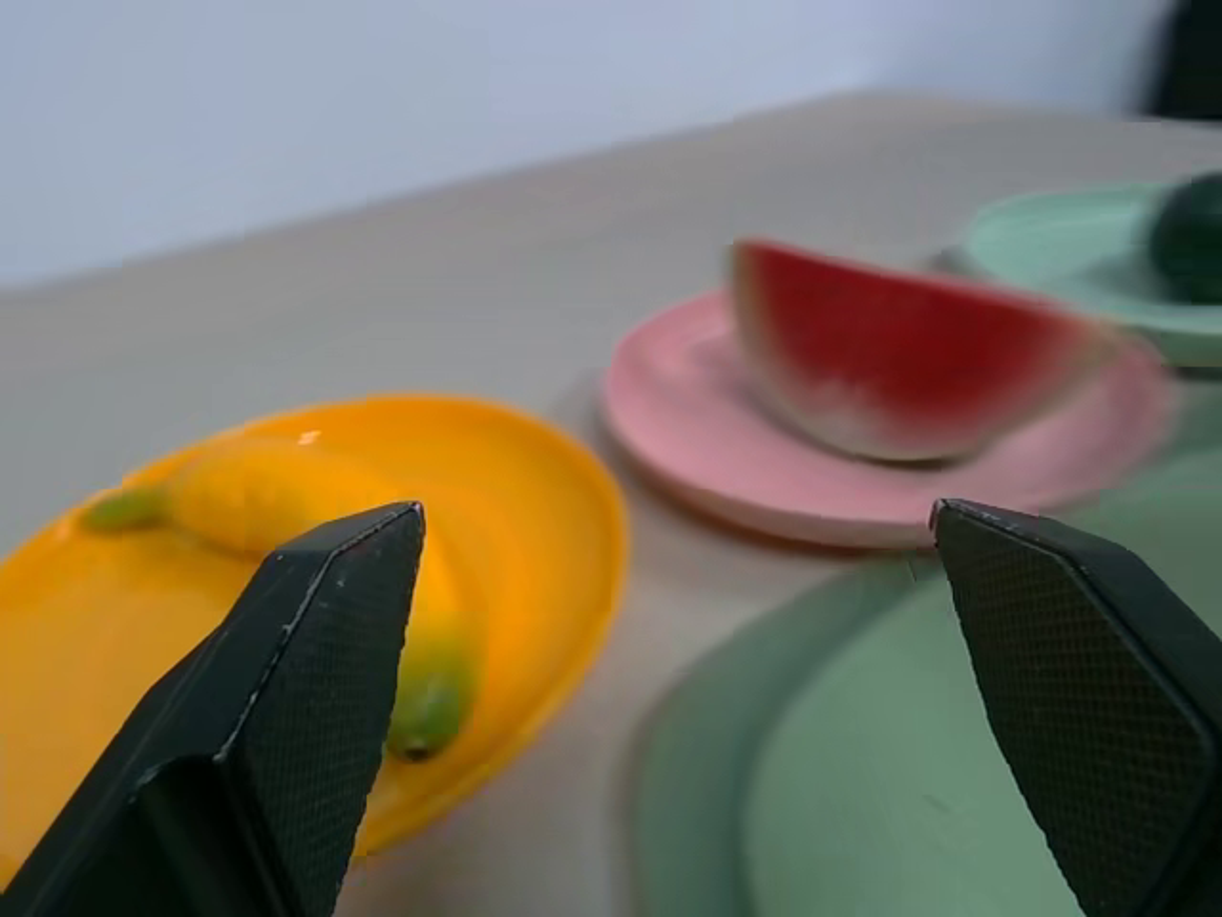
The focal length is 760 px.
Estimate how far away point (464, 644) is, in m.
0.20
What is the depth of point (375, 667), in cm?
8.2
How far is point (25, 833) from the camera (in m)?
0.17
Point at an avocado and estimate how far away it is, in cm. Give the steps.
Location: (1186, 234)
Edges: (1184, 182), (1184, 300)
Size in pixels = 300 - 182 = 118 px
Actual size ~ 5.3 cm
Depth = focal length * actual size / size in pixels = 760 * 5.3 / 118 = 34.1 cm
